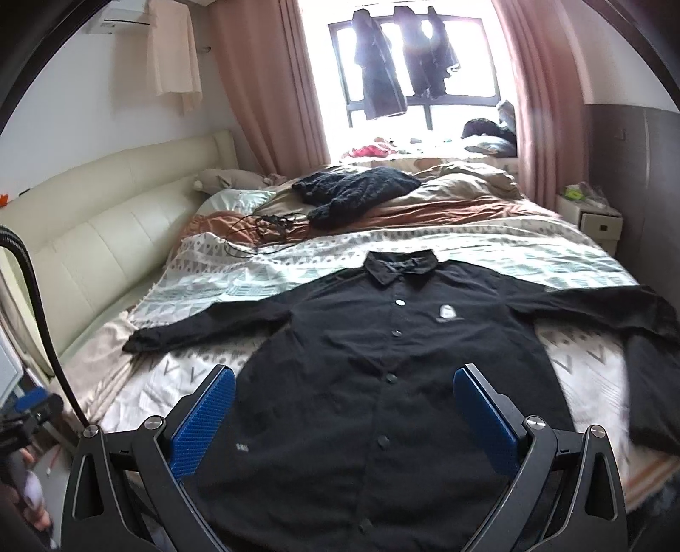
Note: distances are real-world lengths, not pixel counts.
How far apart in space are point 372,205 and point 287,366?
0.757 meters

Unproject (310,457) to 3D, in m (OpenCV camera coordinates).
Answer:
(-0.037, 0.187, 0.255)

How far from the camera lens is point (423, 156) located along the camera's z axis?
149.4 centimetres

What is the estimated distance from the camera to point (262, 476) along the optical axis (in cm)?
23.5

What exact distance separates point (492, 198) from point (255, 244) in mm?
1029

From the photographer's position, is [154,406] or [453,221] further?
[453,221]

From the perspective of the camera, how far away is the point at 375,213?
962mm

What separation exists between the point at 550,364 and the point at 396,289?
353 mm

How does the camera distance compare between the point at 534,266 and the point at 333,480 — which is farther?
the point at 534,266

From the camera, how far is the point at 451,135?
1.858 m

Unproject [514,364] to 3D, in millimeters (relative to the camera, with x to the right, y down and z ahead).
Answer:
(252, 105, 315)

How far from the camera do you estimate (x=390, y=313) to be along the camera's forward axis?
492mm

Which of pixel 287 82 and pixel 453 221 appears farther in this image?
pixel 287 82

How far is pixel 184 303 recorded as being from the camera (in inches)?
27.92

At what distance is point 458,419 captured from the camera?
27.0 cm

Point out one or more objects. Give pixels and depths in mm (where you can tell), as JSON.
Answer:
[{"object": "large black button-up shirt", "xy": [383, 353], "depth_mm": 398}, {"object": "dark knit garment", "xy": [353, 191], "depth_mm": 997}, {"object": "nightstand", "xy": [595, 221]}, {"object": "folded black garment", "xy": [650, 391]}]

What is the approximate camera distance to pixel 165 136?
1123 millimetres

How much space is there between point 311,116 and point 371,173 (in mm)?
702
